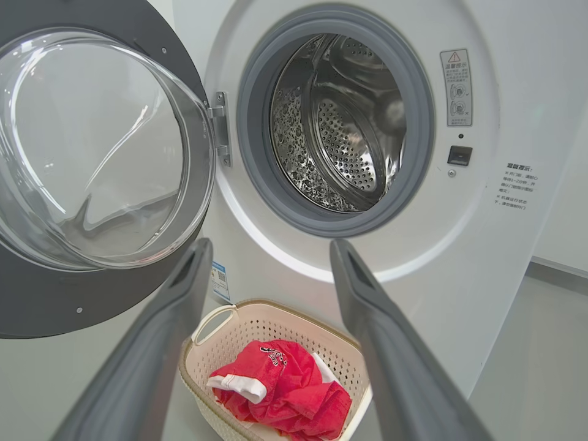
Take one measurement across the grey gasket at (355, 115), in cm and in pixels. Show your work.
True span ~ 30.2 cm
Endpoints: (238, 139), (432, 100)
Span in the image = sqrt((432 - 238)**2 + (139 - 100)**2) = 198 px
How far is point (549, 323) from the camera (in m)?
0.730
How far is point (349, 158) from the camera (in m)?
0.476
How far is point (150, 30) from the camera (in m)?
0.395
